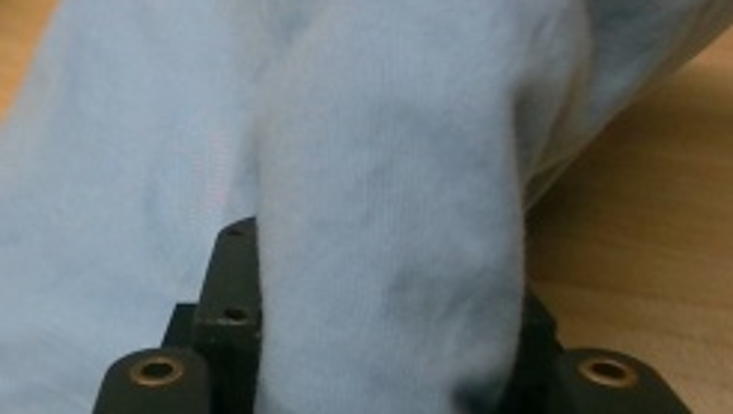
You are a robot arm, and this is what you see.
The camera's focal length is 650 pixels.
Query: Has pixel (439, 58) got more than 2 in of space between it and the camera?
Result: Yes
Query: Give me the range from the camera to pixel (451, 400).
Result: About 2.7 in
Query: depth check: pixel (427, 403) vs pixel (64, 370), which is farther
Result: Pixel (64, 370)
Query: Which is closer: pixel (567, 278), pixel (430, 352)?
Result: Pixel (430, 352)
